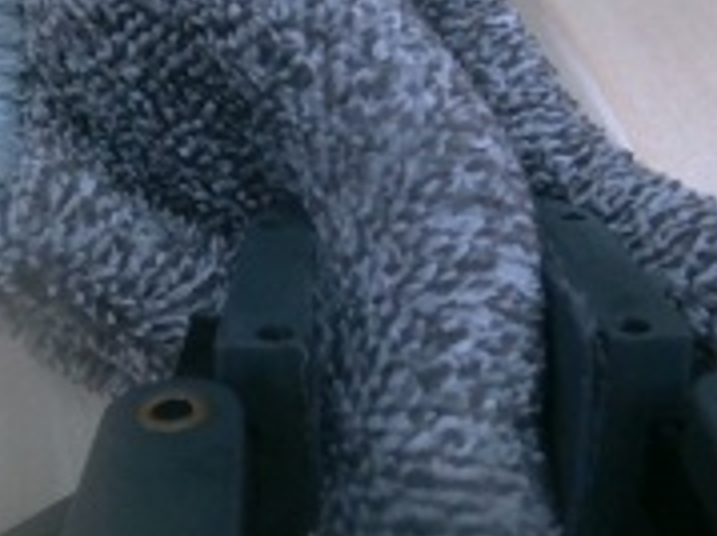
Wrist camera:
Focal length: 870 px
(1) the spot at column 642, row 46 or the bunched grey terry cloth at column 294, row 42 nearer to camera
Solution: The bunched grey terry cloth at column 294, row 42
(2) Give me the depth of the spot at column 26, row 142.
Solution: 0.095 m
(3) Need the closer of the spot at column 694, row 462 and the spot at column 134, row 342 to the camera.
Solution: The spot at column 694, row 462
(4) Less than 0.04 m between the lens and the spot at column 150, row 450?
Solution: Nope
